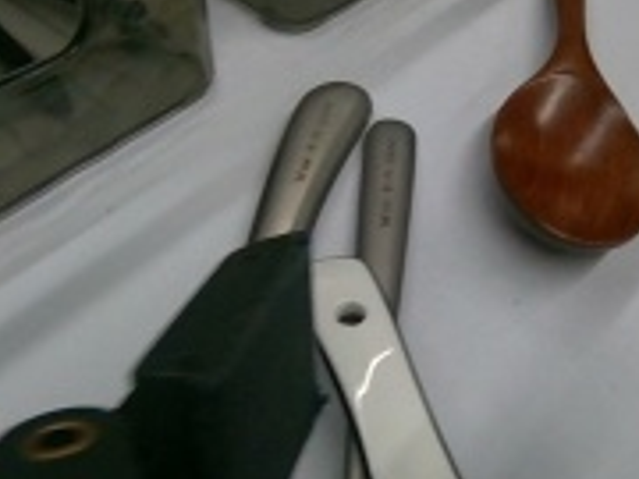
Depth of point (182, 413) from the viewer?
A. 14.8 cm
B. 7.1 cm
B

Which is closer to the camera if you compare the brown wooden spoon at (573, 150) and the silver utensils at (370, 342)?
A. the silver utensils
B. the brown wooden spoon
A

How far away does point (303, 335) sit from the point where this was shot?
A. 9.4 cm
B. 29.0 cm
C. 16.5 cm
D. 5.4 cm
A

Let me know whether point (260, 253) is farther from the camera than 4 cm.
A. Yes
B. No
A

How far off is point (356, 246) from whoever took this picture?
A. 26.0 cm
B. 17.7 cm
B

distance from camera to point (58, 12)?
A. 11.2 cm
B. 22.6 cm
B

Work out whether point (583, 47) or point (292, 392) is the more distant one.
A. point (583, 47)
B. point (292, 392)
A

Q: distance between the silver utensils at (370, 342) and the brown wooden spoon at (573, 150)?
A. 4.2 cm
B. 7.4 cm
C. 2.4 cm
B

